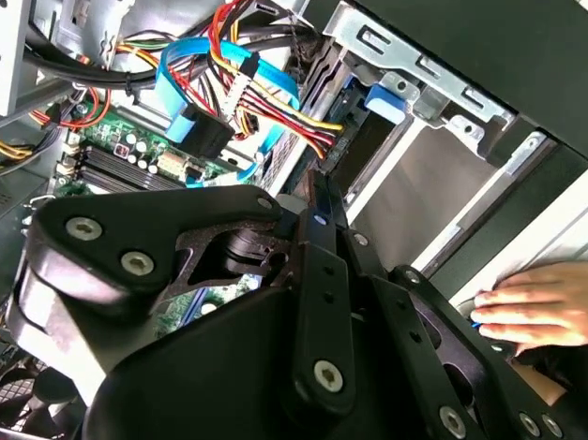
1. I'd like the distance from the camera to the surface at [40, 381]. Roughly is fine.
About 321 mm.
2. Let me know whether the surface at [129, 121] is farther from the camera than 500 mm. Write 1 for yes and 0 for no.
0
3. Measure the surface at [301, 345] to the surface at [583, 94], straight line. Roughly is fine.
About 145 mm.
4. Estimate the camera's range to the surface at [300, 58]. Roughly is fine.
About 259 mm.
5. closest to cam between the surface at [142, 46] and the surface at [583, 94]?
The surface at [583, 94].
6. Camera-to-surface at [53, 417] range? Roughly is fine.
About 314 mm.
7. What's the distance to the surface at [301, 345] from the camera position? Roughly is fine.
About 68 mm.
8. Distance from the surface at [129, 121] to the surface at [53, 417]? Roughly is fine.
About 261 mm.
